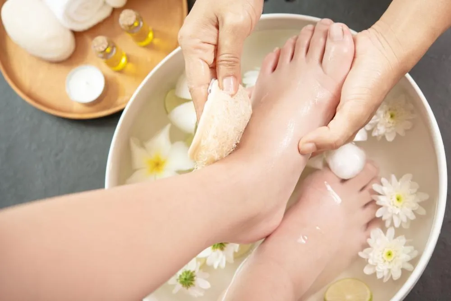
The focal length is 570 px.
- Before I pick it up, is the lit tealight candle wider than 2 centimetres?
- yes
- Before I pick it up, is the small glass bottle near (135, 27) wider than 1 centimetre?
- yes
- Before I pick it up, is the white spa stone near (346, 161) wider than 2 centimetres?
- yes
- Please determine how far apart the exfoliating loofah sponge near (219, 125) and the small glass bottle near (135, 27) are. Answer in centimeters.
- 17.9 centimetres
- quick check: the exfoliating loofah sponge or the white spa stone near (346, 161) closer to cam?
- the exfoliating loofah sponge
